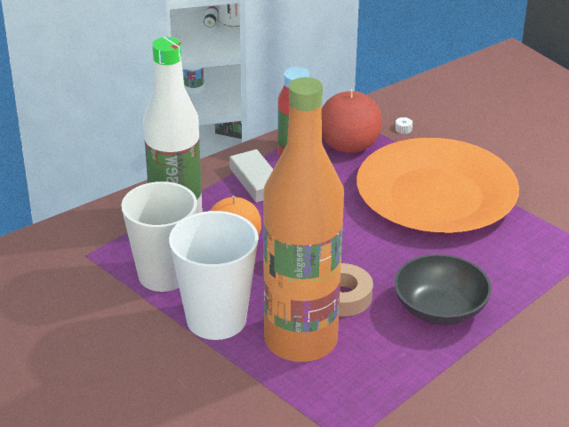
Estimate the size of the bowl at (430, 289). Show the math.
True size ≈ 9.9 cm
Opposite edges: (396, 289), (491, 289)
Size in pixels = 491 - 396 = 95 px
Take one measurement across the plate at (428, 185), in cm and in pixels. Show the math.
True size ≈ 18.7 cm
Opposite edges: (357, 185), (517, 185)
Size in pixels = 517 - 357 = 160 px
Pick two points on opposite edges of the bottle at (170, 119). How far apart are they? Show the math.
True size ≈ 16.3 cm
Opposite edges: (167, 36), (173, 182)
Size in pixels = √((173 - 167)² + (182 - 36)²) = 146 px
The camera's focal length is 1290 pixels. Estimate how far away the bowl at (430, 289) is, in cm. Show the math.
Depth = focal length × true size / size in pixels = 1290 × 9.9 / 95 = 134.4 cm
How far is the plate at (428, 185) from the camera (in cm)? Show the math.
Depth = focal length × true size / size in pixels = 1290 × 18.7 / 160 = 150.8 cm
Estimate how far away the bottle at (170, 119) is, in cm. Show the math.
Depth = focal length × true size / size in pixels = 1290 × 16.3 / 146 = 144.0 cm
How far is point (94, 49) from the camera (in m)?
2.507
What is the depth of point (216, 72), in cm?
294.5
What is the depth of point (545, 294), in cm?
138.3
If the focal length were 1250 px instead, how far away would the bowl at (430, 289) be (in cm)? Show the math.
Depth = focal length × true size / size in pixels = 1250 × 9.9 / 95 = 130.3 cm
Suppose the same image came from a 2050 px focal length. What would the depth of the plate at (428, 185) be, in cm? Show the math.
Depth = focal length × true size / size in pixels = 2050 × 18.7 / 160 = 239.6 cm
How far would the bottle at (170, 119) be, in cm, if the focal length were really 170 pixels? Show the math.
Depth = focal length × true size / size in pixels = 170 × 16.3 / 146 = 19.0 cm
